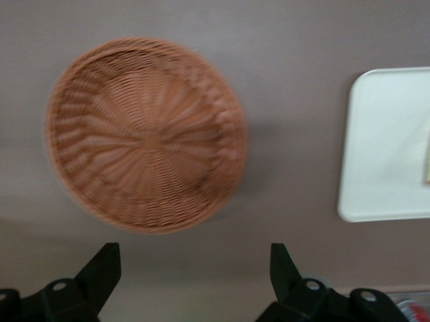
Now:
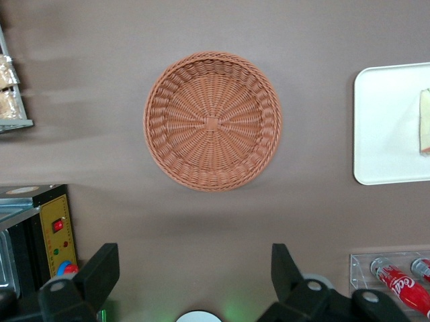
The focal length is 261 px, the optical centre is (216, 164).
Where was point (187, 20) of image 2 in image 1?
out of view
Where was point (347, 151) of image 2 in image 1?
[333, 180]
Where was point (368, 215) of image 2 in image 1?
[352, 255]
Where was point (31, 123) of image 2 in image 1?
out of view
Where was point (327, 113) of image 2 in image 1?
[311, 129]
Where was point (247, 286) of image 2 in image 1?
out of view
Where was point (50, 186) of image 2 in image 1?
out of view
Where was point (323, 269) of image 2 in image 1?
hidden
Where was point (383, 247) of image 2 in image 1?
hidden
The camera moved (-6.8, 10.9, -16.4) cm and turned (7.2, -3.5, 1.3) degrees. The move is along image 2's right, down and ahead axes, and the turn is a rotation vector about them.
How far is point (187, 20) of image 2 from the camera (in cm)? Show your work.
Match in image 1: out of view, so can't triangulate
Depth by eye ≈ 56.5 cm
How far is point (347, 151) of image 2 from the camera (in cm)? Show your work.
Match in image 1: (333, 180)
Lens distortion: small
With the camera's turn undone = (333, 180) rotated by (-7.2, 3.5, -1.3) degrees = (355, 211)
Shift in y = 211 − 151 = 60 px
Pixels from centre = 211 − 164 = 47 px
Depth = (focal length × move down − pixels from centre × move ahead) ÷ shift = (261 × 10.9 − 47 × (-16.4)) ÷ 60 = (2844.9 − (-770.8)) ÷ 60 = 3615.7 ÷ 60 = 60.3 cm
